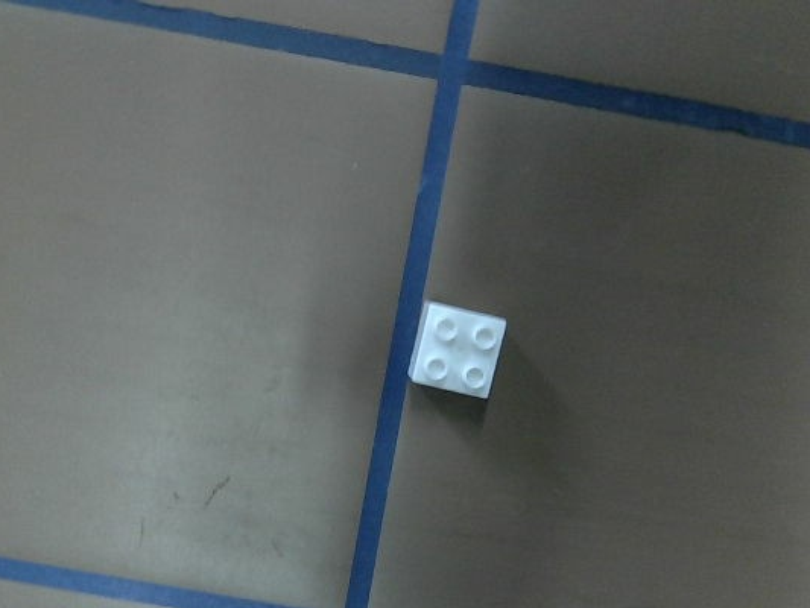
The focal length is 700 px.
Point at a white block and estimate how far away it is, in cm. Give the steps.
Pixel: (459, 341)
Edge pixels: (417, 340), (497, 359)
Size in the image = sqrt((497 - 417)^2 + (359 - 340)^2) = 82 px
Physical size: about 3.2 cm
Depth = focal length * physical size / size in the image = 700 * 3.2 / 82 = 27.3 cm
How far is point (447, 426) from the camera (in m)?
0.29
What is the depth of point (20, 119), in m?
0.28
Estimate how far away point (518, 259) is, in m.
0.28
